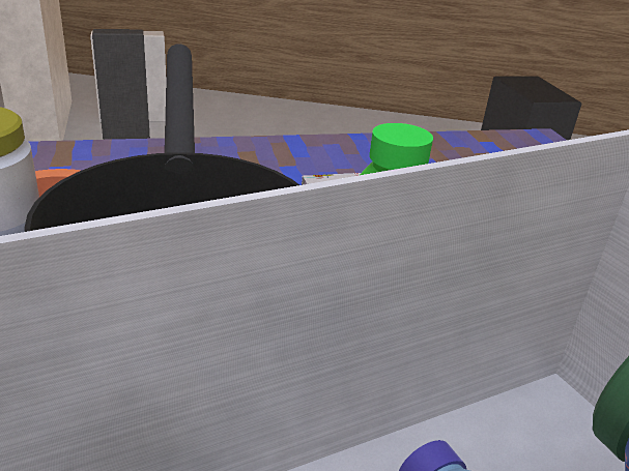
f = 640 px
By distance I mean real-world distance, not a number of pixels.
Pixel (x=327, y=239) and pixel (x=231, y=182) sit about 20.0 cm from each other.
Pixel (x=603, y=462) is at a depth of 35.9 cm.
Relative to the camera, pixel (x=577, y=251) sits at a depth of 35.7 cm.
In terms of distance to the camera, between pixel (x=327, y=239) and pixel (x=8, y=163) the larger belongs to pixel (x=8, y=163).
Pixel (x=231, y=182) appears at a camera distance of 45.0 cm.
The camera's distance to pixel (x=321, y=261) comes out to 27.0 cm.
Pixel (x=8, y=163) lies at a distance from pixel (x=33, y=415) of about 19.7 cm.
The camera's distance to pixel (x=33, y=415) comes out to 23.9 cm.
